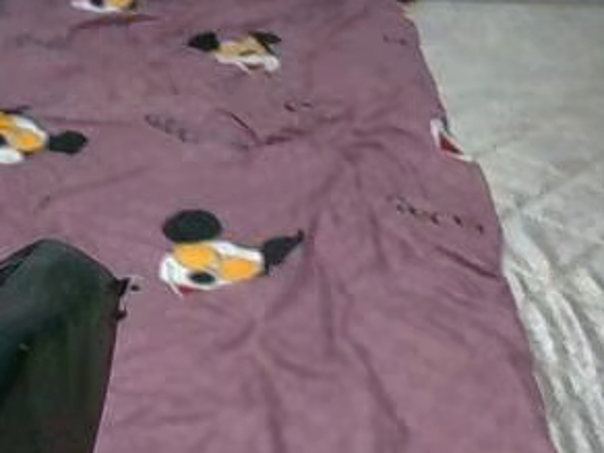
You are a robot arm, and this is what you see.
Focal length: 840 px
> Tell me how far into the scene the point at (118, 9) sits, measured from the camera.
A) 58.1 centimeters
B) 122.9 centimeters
B
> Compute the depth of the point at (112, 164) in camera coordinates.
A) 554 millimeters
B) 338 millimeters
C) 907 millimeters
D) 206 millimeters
C
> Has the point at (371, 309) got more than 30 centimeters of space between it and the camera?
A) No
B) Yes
B
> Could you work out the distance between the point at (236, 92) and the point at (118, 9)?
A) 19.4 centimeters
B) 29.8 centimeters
B
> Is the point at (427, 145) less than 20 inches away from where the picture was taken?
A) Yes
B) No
B
